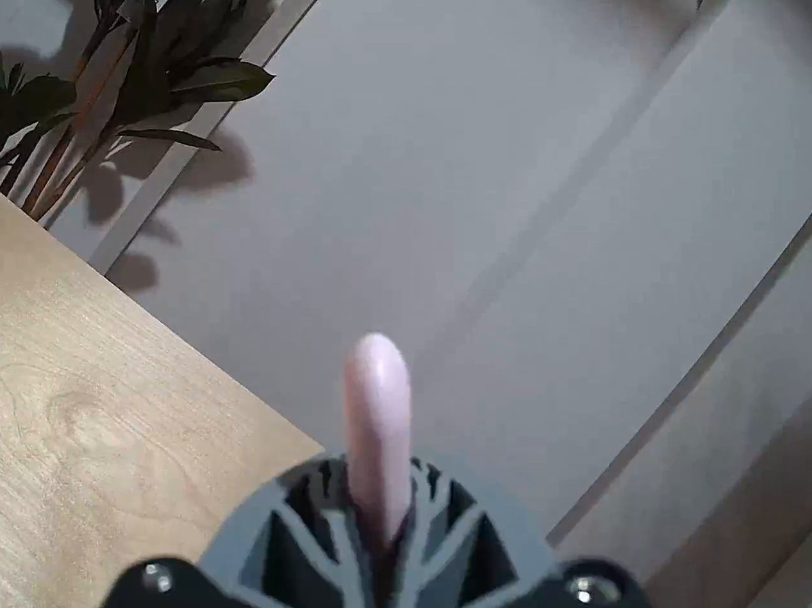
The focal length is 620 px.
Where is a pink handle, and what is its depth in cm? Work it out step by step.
Position in the image: (377, 429)
Opposite edges: (345, 445), (412, 445)
Size in the image = 412 − 345 = 67 px
Actual size ≈ 1.1 cm
Depth = focal length × actual size ÷ size in the image = 620 × 1.1 ÷ 67 = 10.2 cm
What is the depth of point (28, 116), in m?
1.194
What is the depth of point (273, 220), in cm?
175.2
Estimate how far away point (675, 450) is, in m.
1.908
